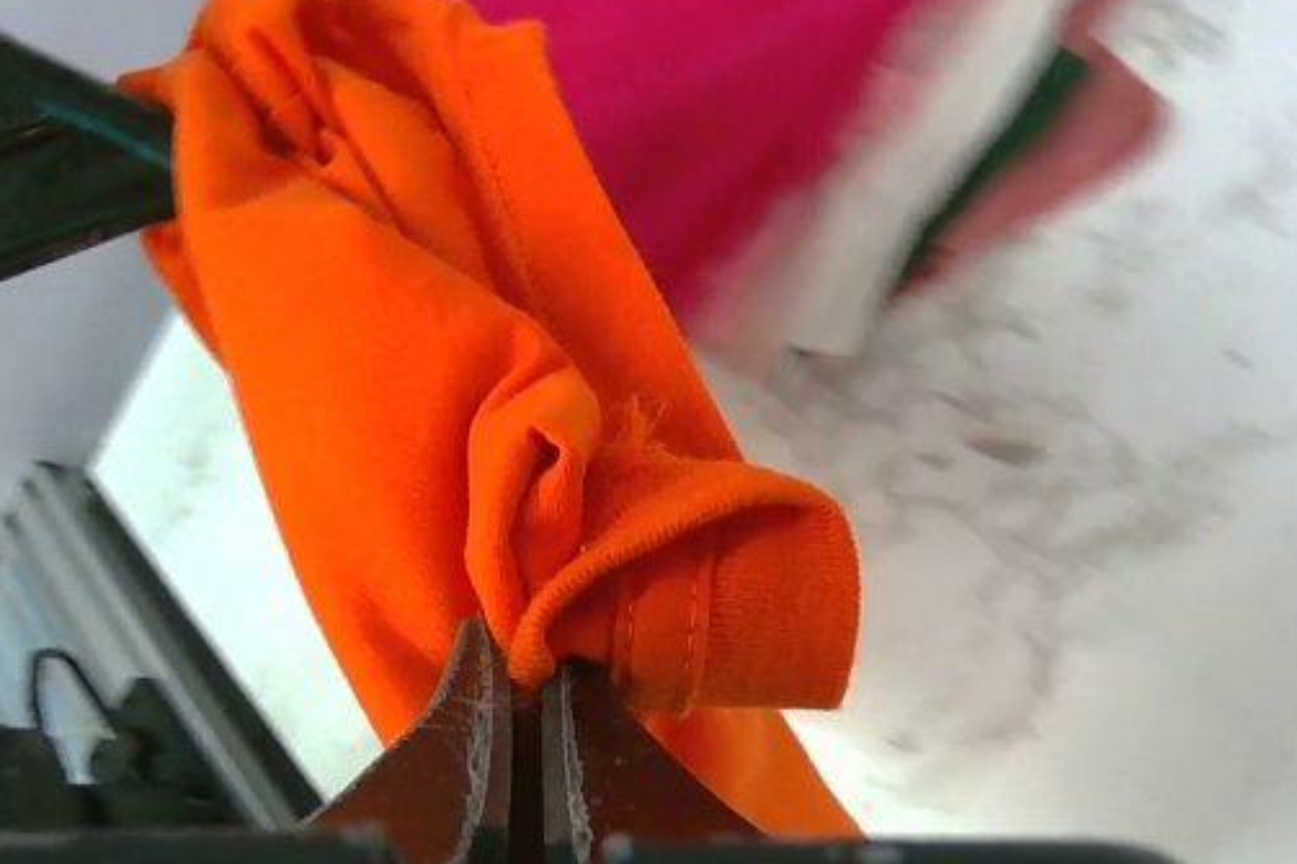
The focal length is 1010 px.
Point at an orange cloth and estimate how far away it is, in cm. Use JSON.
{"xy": [491, 437], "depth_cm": 14.3}
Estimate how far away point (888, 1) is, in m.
0.311
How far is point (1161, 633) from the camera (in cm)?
30.4
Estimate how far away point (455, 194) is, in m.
0.185
